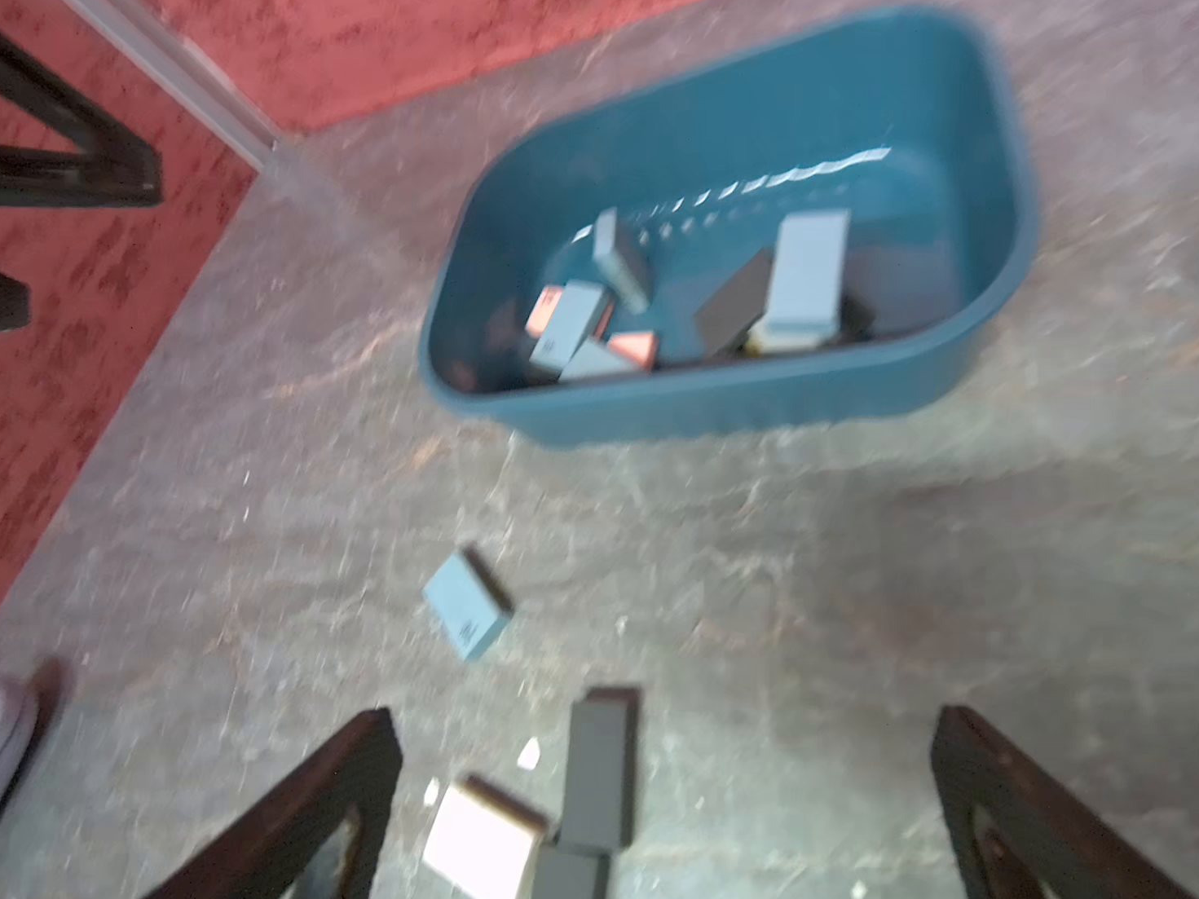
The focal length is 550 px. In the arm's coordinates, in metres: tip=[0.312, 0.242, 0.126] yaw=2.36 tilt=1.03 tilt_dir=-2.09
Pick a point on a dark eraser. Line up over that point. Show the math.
Dark eraser: at (571, 875)
Going straight down, the gripper lands at: (799, 756)
Error right in the image: about -0.079 m
Error up in the image: about -0.034 m
Image right, in the arm's axes = (cos(yaw), sin(yaw)) = (cos(2.36), sin(2.36)) = (-0.710, 0.704)
Image up, in the arm's axes = (-sin(yaw), cos(yaw)) = (-0.704, -0.710)
Move = error right * image right + error up * image up = -0.079 * (-0.710, 0.704) + (-0.034) * (-0.704, -0.710) = (0.080, -0.031) m
New position = tip + move = (0.312, 0.242) + (0.080, -0.031) = (0.392, 0.211) m
Length of the move = sqrt(0.080^2 + (-0.031)^2) = 0.086 m
Lined up before moving (within 0.02 m)? 0.086 >= 0.02, so no
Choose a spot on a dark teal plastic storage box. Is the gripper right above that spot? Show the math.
Dark teal plastic storage box: at (865, 118)
Going straight down, the gripper lands at: (799, 756)
Error right in the image: about 0.065 m
Error up in the image: about 0.249 m
Image right, in the arm's axes = (cos(yaw), sin(yaw)) = (cos(2.36), sin(2.36)) = (-0.710, 0.704)
Image up, in the arm's axes = (-sin(yaw), cos(yaw)) = (-0.704, -0.710)
Move = error right * image right + error up * image up = 0.065 * (-0.710, 0.704) + 0.249 * (-0.704, -0.710) = (-0.221, -0.131) m
New position = tip + move = (0.312, 0.242) + (-0.221, -0.131) = (0.091, 0.111) m
Length of the move = sqrt((-0.221)^2 + (-0.131)^2) = 0.257 m
Lined up (within 0.02 m)? 0.257 >= 0.02, so no
